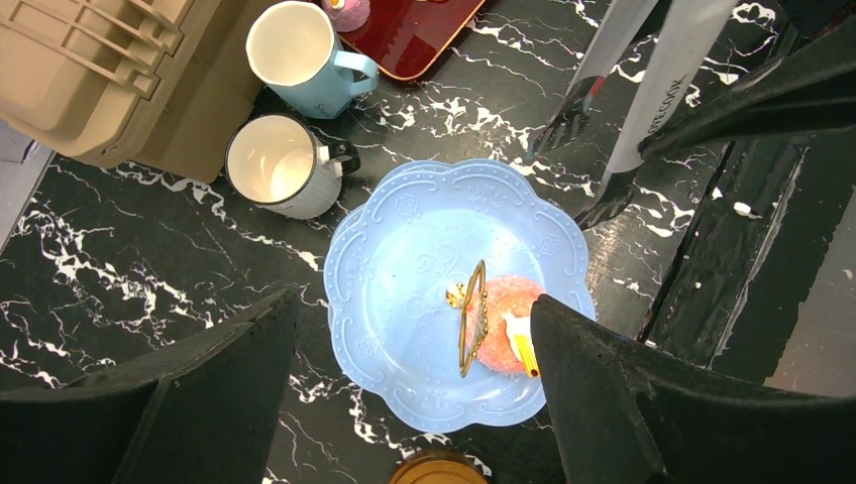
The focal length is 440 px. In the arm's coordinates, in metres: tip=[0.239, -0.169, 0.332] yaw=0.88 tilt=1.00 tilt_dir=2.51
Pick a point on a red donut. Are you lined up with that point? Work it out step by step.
Red donut: pixel (515, 291)
Going straight down, the gripper lands at: (432, 298)
Gap right in the picture: about 0.046 m
Gap up in the picture: about 0.003 m
Picture right, in the arm's axes = (cos(yaw), sin(yaw)) = (cos(0.88), sin(0.88)) = (0.637, 0.771)
Picture up, in the arm's axes = (-sin(yaw), cos(yaw)) = (-0.771, 0.637)
Move = gap right * picture right + gap up * picture up = 0.046 * (0.637, 0.771) + 0.003 * (-0.771, 0.637) = (0.027, 0.037) m
New position = tip + move = (0.239, -0.169) + (0.027, 0.037) = (0.266, -0.132) m
Length of the move = sqrt(0.027^2 + 0.037^2) = 0.046 m
Lined up (within 0.02 m)? 0.046 >= 0.02, so no
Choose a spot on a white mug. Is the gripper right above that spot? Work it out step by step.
White mug: pixel (287, 170)
Going straight down, the gripper lands at: (432, 298)
Gap right in the picture: about -0.140 m
Gap up in the picture: about 0.116 m
Picture right, in the arm's axes = (cos(yaw), sin(yaw)) = (cos(0.88), sin(0.88)) = (0.637, 0.771)
Picture up, in the arm's axes = (-sin(yaw), cos(yaw)) = (-0.771, 0.637)
Move = gap right * picture right + gap up * picture up = -0.140 * (0.637, 0.771) + 0.116 * (-0.771, 0.637) = (-0.179, -0.034) m
New position = tip + move = (0.239, -0.169) + (-0.179, -0.034) = (0.060, -0.203) m
Length of the move = sqrt((-0.179)^2 + (-0.034)^2) = 0.182 m
Lined up (within 0.02 m)? 0.182 >= 0.02, so no
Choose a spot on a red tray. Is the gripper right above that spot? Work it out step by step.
Red tray: pixel (411, 27)
Going straight down, the gripper lands at: (432, 298)
Gap right in the picture: about -0.035 m
Gap up in the picture: about 0.306 m
Picture right, in the arm's axes = (cos(yaw), sin(yaw)) = (cos(0.88), sin(0.88)) = (0.637, 0.771)
Picture up, in the arm's axes = (-sin(yaw), cos(yaw)) = (-0.771, 0.637)
Move = gap right * picture right + gap up * picture up = -0.035 * (0.637, 0.771) + 0.306 * (-0.771, 0.637) = (-0.258, 0.168) m
New position = tip + move = (0.239, -0.169) + (-0.258, 0.168) = (-0.019, -0.001) m
Length of the move = sqrt((-0.258)^2 + 0.168^2) = 0.308 m
Lined up (within 0.02 m)? 0.308 >= 0.02, so no
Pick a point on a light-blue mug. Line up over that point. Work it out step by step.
Light-blue mug: pixel (301, 63)
Going straight down, the gripper lands at: (432, 298)
Gap right in the picture: about -0.123 m
Gap up in the picture: about 0.211 m
Picture right, in the arm's axes = (cos(yaw), sin(yaw)) = (cos(0.88), sin(0.88)) = (0.637, 0.771)
Picture up, in the arm's axes = (-sin(yaw), cos(yaw)) = (-0.771, 0.637)
Move = gap right * picture right + gap up * picture up = -0.123 * (0.637, 0.771) + 0.211 * (-0.771, 0.637) = (-0.241, 0.040) m
New position = tip + move = (0.239, -0.169) + (-0.241, 0.040) = (-0.002, -0.129) m
Length of the move = sqrt((-0.241)^2 + 0.040^2) = 0.244 m
Lined up to begin with (within 0.02 m)? 0.244 >= 0.02, so no
